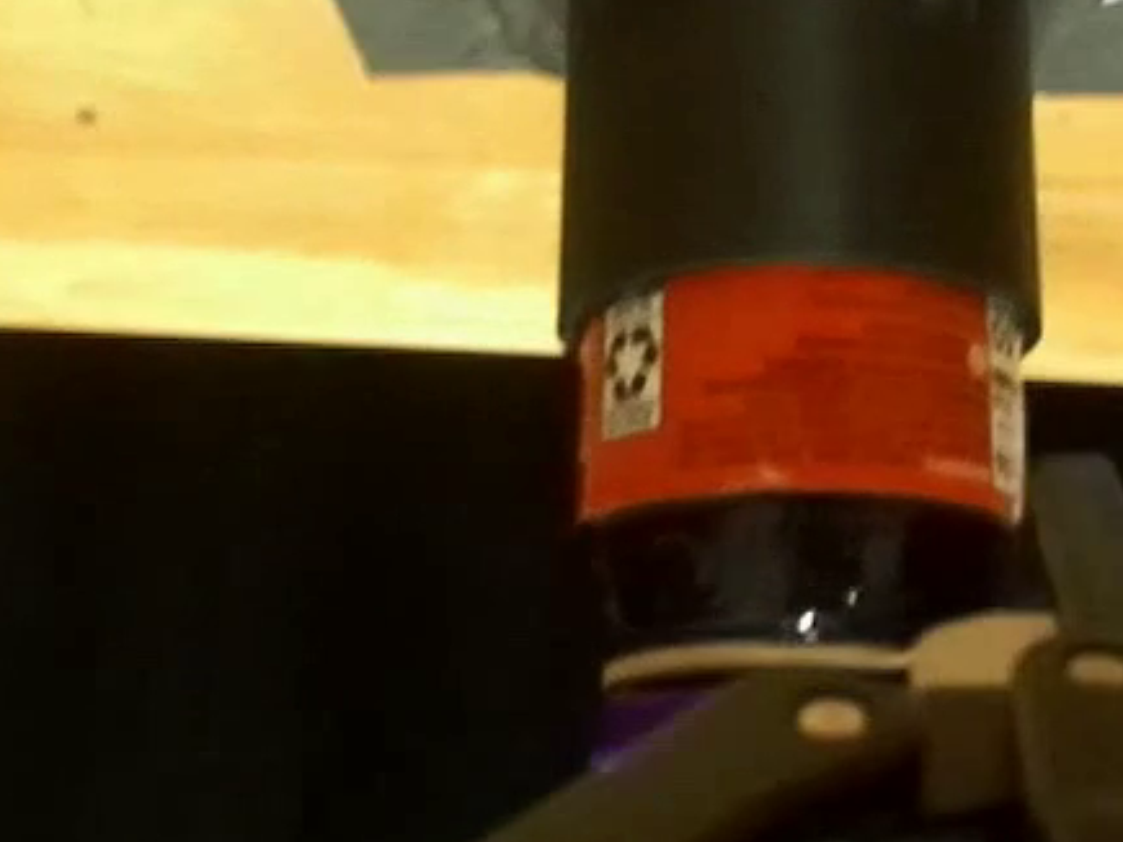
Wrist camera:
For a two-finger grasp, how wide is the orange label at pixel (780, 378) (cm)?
Approximately 3 centimeters.
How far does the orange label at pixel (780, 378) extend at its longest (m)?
It measures roughly 0.07 meters.
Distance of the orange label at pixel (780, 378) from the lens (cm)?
27 centimeters, roughly.
